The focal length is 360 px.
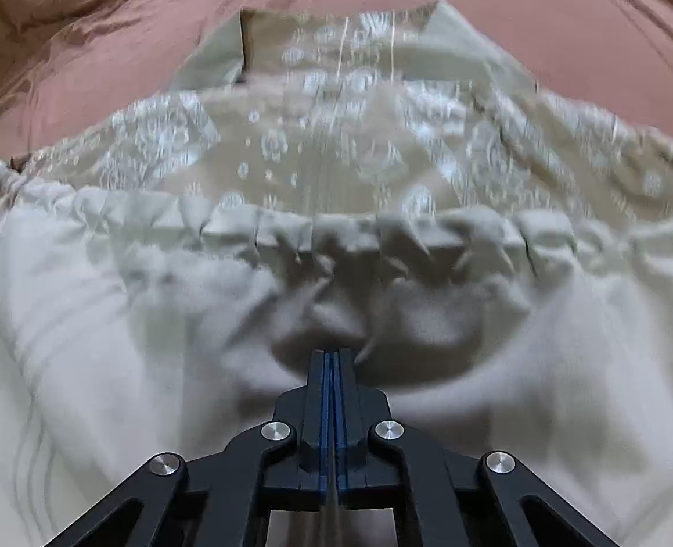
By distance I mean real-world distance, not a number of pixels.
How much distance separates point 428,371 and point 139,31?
40.0cm

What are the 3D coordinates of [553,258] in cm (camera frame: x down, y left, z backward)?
(-0.5, -7.8, -11.2)

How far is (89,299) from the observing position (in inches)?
5.36

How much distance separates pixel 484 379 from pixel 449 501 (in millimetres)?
61

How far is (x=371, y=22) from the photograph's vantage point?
0.580 ft

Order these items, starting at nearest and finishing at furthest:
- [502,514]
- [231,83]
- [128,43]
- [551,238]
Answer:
[502,514]
[551,238]
[231,83]
[128,43]

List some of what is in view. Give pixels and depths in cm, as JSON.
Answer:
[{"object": "cream dress", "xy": [92, 335], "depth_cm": 12.8}]

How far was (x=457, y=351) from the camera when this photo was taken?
113mm

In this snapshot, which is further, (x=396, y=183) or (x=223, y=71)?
(x=223, y=71)

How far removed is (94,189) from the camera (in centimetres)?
15.5

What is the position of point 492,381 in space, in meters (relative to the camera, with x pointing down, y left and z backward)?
(0.036, -0.053, -0.109)

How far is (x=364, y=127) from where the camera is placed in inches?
5.57

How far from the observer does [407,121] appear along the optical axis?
138 millimetres

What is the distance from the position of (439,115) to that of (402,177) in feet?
0.119

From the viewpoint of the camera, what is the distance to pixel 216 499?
0.057m

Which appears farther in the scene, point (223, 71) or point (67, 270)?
point (223, 71)

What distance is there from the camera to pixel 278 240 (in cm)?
12.9

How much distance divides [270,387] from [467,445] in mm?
70
